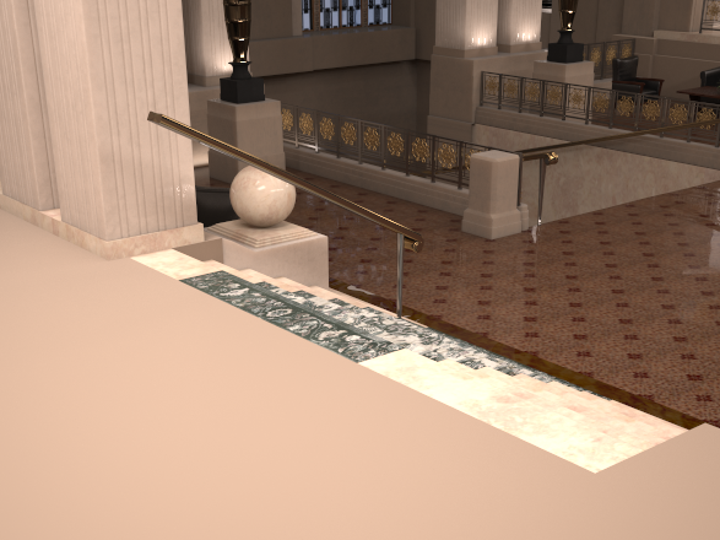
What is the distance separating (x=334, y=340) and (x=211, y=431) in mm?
1240

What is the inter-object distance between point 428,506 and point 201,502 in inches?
35.1

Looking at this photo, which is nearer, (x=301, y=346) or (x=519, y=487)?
(x=519, y=487)

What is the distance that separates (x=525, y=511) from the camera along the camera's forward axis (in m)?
4.08

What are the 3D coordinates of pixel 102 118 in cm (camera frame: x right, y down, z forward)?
(-163, -95, 708)

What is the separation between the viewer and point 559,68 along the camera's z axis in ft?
56.0

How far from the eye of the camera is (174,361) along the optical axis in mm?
5579

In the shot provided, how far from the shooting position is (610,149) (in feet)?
51.8

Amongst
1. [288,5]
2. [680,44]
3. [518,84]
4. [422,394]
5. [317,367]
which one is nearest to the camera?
[422,394]

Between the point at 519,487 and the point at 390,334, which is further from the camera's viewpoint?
the point at 390,334

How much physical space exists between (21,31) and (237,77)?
605 centimetres

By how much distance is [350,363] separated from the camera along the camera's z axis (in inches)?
218

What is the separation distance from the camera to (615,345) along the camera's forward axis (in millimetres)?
8428

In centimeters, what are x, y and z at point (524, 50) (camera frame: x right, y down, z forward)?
(272, -357, 1859)

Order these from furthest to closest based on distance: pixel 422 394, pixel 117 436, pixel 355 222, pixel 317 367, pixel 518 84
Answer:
1. pixel 518 84
2. pixel 355 222
3. pixel 317 367
4. pixel 422 394
5. pixel 117 436

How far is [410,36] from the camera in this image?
83.5 feet

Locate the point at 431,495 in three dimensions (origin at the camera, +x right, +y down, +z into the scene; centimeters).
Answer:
(28, 89, 421)

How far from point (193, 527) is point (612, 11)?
753 inches

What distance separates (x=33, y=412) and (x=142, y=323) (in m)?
1.24

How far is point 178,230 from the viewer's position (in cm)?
758

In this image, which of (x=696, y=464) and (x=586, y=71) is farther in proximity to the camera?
(x=586, y=71)

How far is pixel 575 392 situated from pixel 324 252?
106 inches

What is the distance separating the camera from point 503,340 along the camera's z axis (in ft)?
28.0
